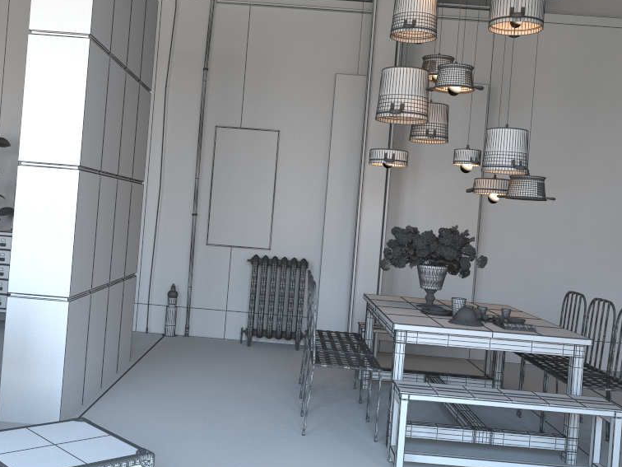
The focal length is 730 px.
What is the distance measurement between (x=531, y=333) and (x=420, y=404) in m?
1.49

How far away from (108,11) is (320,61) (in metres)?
3.63

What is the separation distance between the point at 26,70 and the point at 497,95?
17.6ft

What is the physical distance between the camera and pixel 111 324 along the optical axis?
18.6 feet

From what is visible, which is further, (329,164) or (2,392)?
(329,164)

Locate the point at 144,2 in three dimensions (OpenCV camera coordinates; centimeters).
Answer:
(-137, -190, 587)

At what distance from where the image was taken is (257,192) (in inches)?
318

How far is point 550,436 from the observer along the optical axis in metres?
4.71

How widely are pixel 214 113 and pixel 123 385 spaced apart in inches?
138

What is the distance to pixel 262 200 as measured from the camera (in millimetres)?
8083

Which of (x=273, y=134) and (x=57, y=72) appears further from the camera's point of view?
(x=273, y=134)

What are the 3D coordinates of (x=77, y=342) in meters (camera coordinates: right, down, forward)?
(-1.53, 0.71, 4.73)

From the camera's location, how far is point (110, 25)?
16.0 feet

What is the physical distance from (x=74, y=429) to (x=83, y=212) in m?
1.61

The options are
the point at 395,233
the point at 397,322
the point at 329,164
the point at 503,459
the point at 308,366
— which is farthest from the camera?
the point at 329,164

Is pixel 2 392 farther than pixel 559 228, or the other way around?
pixel 559 228

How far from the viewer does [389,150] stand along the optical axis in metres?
5.99

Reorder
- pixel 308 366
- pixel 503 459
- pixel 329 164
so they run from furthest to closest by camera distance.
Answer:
pixel 329 164 > pixel 308 366 > pixel 503 459

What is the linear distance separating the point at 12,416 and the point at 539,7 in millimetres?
4651

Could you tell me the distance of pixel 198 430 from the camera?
467cm

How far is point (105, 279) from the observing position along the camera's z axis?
5.35 meters

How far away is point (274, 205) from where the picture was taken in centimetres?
810

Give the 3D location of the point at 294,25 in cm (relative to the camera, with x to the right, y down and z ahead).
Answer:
(-18, -231, 807)
